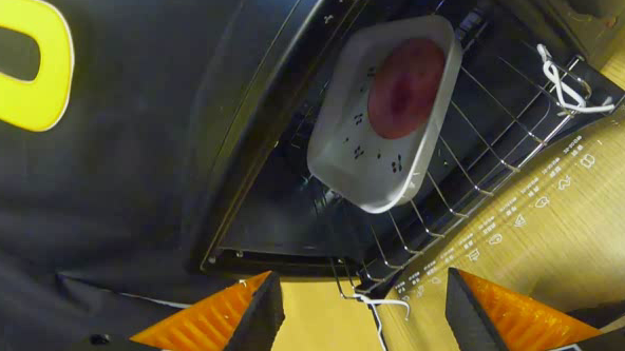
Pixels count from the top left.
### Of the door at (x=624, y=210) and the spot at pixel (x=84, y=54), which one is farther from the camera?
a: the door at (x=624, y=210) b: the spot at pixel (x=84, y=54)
b

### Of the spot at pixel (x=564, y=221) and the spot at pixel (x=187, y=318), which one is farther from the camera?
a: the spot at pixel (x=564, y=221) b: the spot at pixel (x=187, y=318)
a

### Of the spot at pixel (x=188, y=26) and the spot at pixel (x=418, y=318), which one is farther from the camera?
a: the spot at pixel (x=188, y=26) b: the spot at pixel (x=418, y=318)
a

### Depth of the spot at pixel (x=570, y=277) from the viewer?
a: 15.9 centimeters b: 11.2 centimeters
a

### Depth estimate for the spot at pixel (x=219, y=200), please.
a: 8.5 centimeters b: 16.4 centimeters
b

